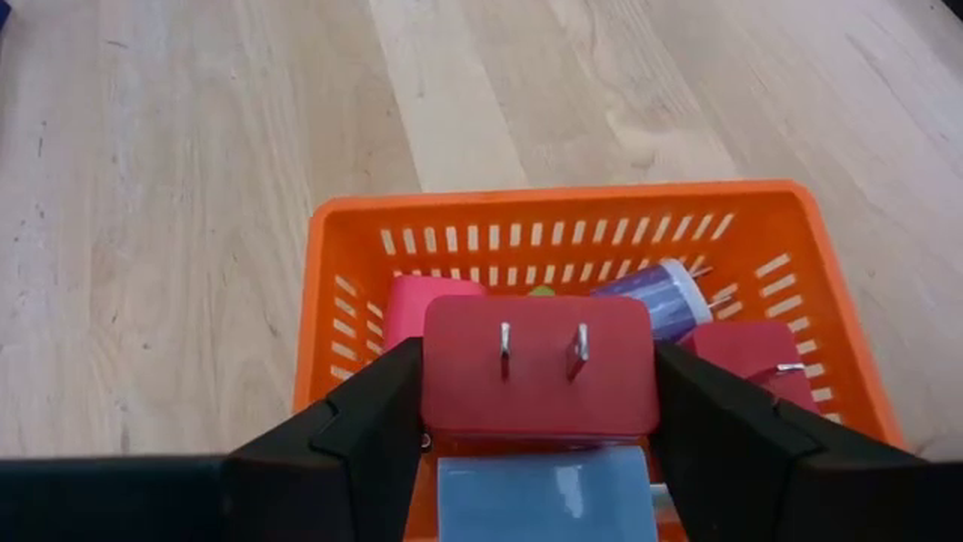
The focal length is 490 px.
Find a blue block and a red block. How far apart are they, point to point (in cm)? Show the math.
Blue block: at (569, 496), depth: about 9.7 cm
Red block: at (527, 404), depth: about 9.0 cm
Difference in the image plane: about 2.2 cm
Depth difference = 9.7 - 9.0 = 0.7 cm
Distance = sqrt(difference in the image plane^2 + depth difference^2) = sqrt(2.2^2 + 0.7^2) = 2.3 cm
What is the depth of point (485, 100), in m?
0.192
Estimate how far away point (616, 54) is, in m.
0.200
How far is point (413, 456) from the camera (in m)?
0.089
